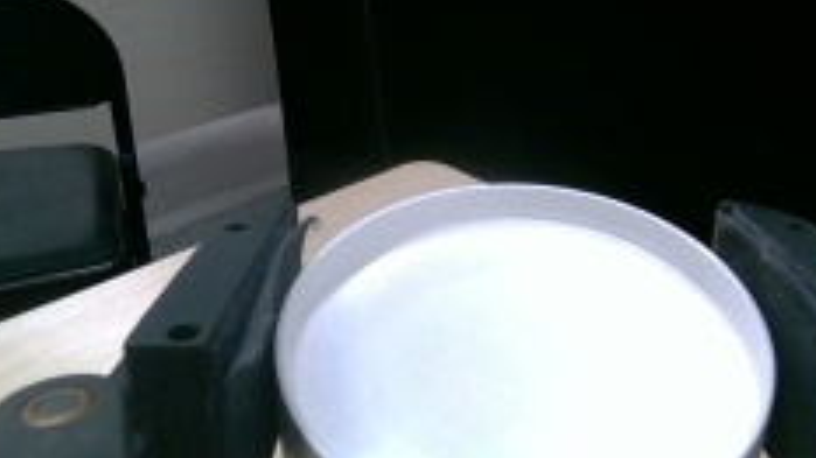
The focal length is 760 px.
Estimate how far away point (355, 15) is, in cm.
139.0
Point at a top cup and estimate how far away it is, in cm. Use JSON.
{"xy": [516, 382], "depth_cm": 8.1}
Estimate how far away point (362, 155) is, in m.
1.530
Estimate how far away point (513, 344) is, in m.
0.085
